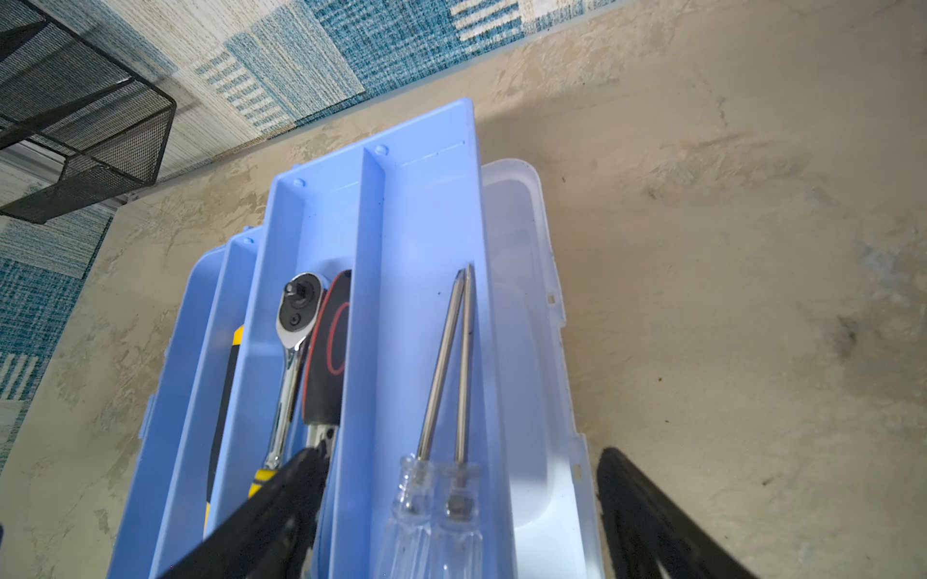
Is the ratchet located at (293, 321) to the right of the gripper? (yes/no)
No
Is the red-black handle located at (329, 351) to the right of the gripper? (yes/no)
No
